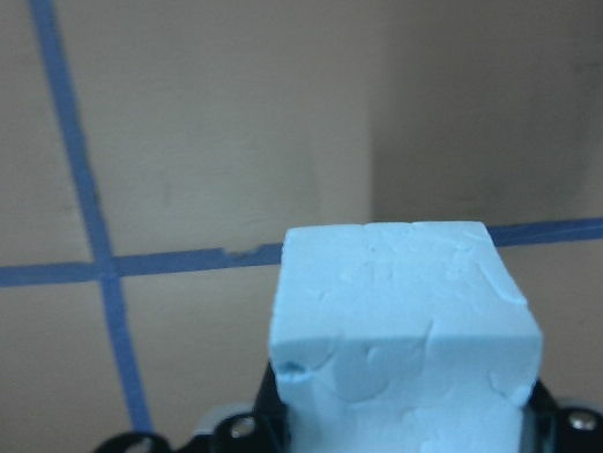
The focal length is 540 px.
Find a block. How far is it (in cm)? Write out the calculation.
Pixel: (406, 336)
Opposite edges: (269, 337), (541, 337)
Apparent size = 541 - 269 = 272 px
Actual size ≈ 5.8 cm
Distance from the camera = focal length * actual size / apparent size = 540 * 5.8 / 272 = 11.5 cm
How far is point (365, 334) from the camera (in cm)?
11.6
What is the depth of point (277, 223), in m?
0.231
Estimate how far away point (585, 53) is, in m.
0.208
